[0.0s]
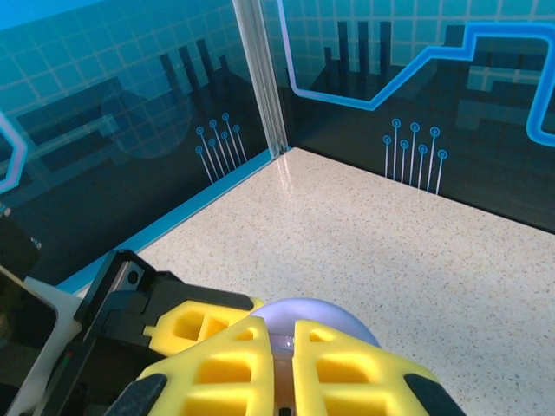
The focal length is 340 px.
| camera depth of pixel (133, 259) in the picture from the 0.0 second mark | 15.1 cm |
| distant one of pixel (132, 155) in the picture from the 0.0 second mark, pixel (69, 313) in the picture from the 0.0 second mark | pixel (132, 155) in the picture from the 0.0 second mark |
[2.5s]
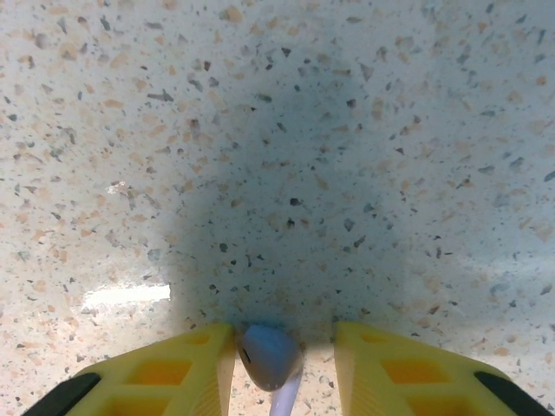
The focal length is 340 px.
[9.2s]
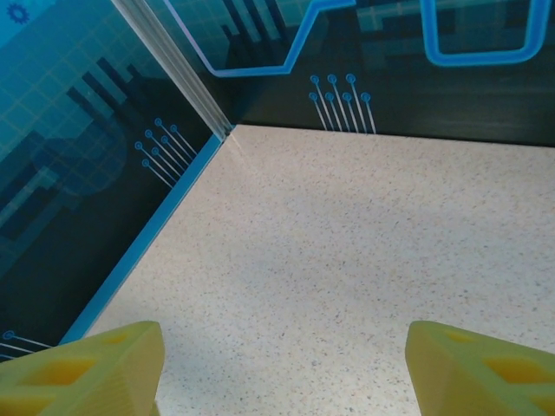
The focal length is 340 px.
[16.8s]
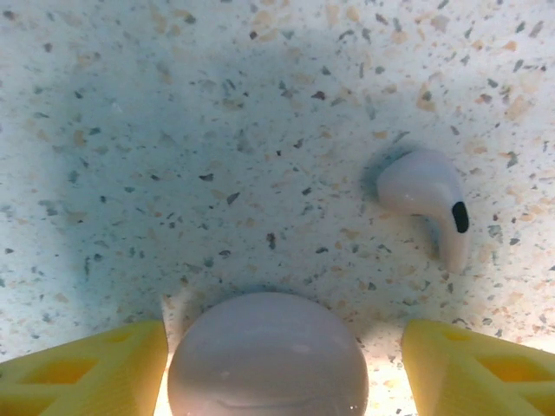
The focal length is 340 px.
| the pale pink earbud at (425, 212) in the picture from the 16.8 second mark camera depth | 7.2 cm |
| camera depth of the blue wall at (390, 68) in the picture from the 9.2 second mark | 52.6 cm |
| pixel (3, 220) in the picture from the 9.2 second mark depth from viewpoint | 59.7 cm |
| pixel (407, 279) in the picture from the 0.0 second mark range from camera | 51.1 cm |
